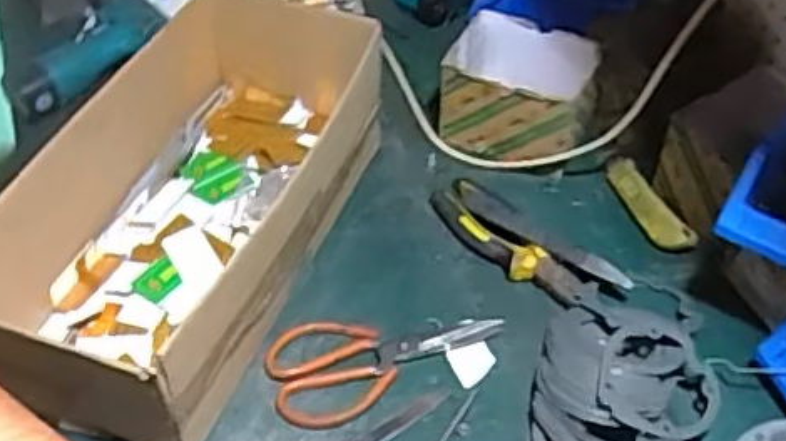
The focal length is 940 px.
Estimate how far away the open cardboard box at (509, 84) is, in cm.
95.7
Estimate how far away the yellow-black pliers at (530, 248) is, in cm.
86.7
